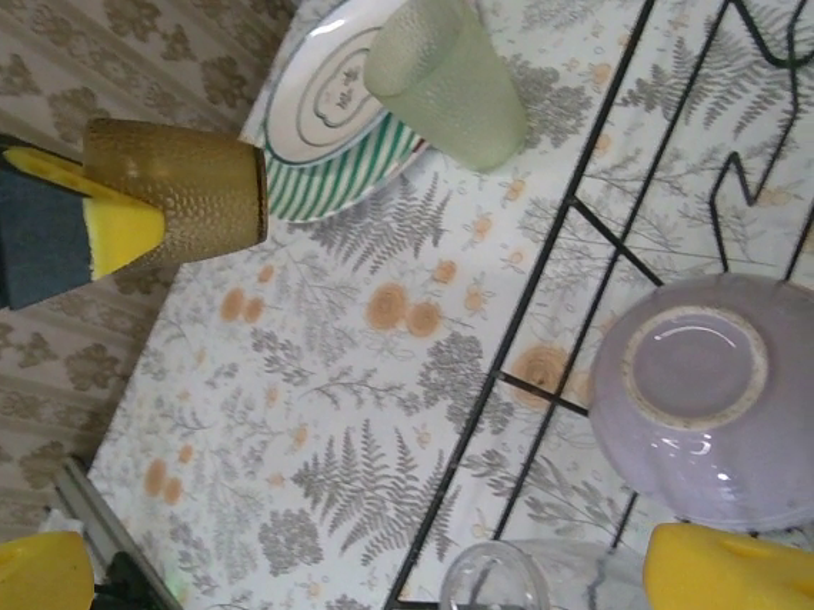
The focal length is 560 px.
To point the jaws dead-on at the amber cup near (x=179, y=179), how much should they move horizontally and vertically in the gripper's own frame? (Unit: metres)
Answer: 0.082 to the left, 0.032 up
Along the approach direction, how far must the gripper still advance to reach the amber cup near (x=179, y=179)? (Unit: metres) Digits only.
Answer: 0.191
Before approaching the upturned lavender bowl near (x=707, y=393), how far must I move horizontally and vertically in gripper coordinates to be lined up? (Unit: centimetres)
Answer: 13.1 to the right, 3.4 down
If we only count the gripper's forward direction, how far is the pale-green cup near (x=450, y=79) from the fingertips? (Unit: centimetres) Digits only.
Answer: 30.6
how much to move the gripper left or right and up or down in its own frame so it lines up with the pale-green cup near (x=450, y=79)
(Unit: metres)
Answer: 0.056 to the right, 0.074 up
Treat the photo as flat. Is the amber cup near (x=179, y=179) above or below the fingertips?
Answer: above
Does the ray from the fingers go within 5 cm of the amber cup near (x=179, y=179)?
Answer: no
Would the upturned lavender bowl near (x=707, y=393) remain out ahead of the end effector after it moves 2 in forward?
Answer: yes
